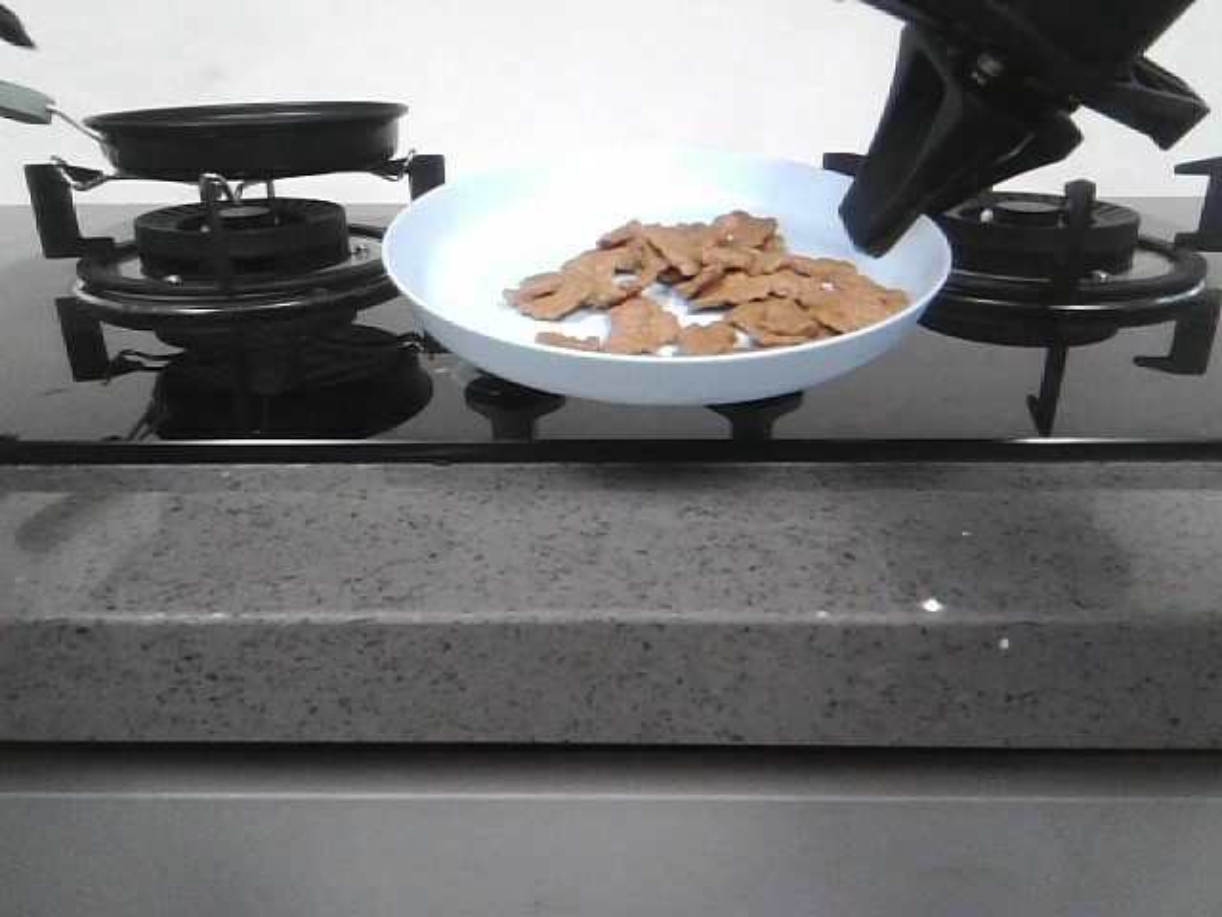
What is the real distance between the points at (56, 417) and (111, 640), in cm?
74.5
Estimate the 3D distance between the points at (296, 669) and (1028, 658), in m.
0.184
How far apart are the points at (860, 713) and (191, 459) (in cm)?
22.6
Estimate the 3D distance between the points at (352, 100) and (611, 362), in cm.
62.3
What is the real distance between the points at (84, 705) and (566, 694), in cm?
12.6
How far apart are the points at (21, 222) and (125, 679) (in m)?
0.724
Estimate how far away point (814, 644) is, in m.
0.234
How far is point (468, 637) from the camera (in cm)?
23.4
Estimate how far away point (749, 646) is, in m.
0.234
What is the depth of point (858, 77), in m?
0.747
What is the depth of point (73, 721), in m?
0.247
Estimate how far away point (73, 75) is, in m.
0.762
